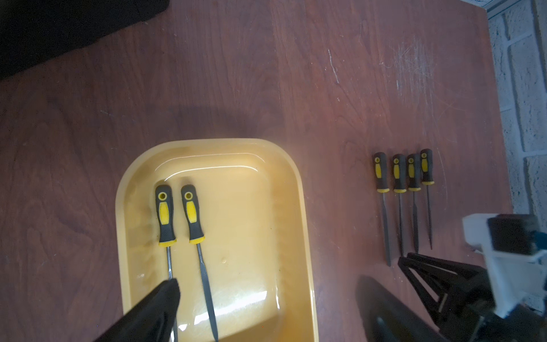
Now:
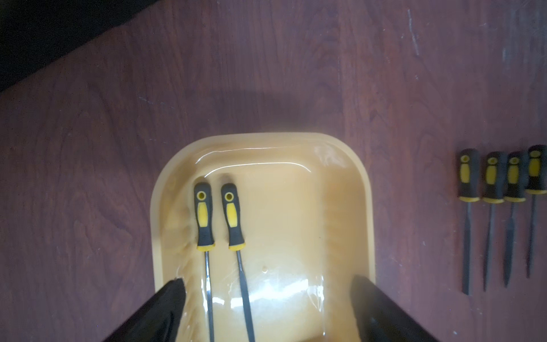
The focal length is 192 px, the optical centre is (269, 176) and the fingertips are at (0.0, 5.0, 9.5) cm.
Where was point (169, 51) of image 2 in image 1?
[130, 72]
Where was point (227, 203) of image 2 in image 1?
[187, 202]
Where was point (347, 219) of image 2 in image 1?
[289, 208]
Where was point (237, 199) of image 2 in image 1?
[196, 198]
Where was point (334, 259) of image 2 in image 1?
[283, 245]
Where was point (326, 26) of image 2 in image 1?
[267, 58]
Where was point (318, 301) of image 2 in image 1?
[272, 284]
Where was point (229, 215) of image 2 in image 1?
[189, 212]
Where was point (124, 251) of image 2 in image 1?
[83, 255]
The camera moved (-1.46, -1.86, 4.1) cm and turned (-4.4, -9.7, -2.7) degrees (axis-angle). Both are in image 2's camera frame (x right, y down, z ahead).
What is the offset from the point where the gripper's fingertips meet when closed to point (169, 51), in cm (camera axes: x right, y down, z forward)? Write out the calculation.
Match in image 1: (130, 72)
Lens distortion: small
With the camera's turn undone = (130, 72) rotated by (4.4, 9.7, 2.7) degrees = (175, 58)
Parallax in y = 58 - 51 = 7 px, too small to triangulate
Depth ≈ 19.2 cm
Right of the camera ≈ -10.0 cm
Down from the camera ≈ -11.7 cm
From the fingertips = (right, down, depth) - fingertips = (-10.0, -11.7, 19.2) - (0.0, 5.0, 9.5) = (-10.0, -16.7, 9.7) cm
If I closed now, would that point be between the fingertips? no
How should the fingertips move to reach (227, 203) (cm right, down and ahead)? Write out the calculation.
Match in image 1: (187, 202)
Lens distortion: small
With the camera's turn undone = (187, 202) rotated by (4.4, 9.7, 2.7) degrees = (223, 183)
Parallax in y = 183 - 203 = -20 px
Pixels from centre = 183 - 176 = 7 px
Depth = (focal length * move down - pixels from centre * move ahead) / parallax = (192 * (-1.86) - 7 * 4.1) / (-20) = (-357.12 - 28.7) / (-20) = -385.82 / (-20) = 19.3 cm
Right of the camera = (x - centre x) * depth / focal length = (227 - 269) * 19.3 / 192 = -4.2 cm
Down from the camera = (y - centre y) * depth / focal length = (203 - 176) * 19.3 / 192 = 2.7 cm
From the fingertips = (right, down, depth) - fingertips = (-4.2, 2.7, 19.3) - (0.0, 5.0, 9.5) = (-4.2, -2.3, 9.8) cm
If I closed now, would that point be between the fingertips? no
